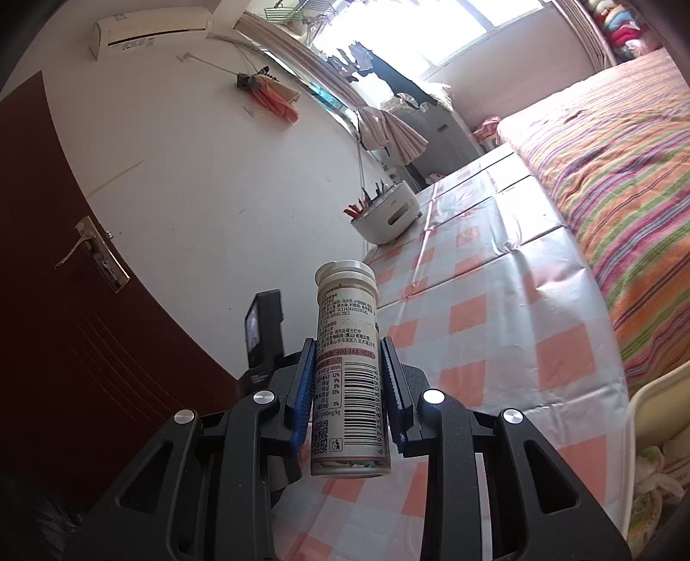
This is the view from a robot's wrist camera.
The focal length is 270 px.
Question: I need to know if the surface at (255,380) is closer than 160 millimeters to the camera. Yes or no?
Answer: No

Question: So how far away from us is the surface at (411,84) in this picture in millimetres? Roughly is fine. Just the number.
Answer: 1413

Question: I need the actual distance from the surface at (255,380) to the surface at (551,259), not the on-screen one. [millimetres] Roughly is fine. Just the number.
Answer: 373

Question: Compare the depth of the surface at (385,119) and the surface at (406,253); which is closer to the camera?
Answer: surface at (406,253)

Question: Depth-wise, how much farther is the surface at (288,121) than the surface at (196,268) in millimetres? Roughly is fine. Just the number.
Answer: 480

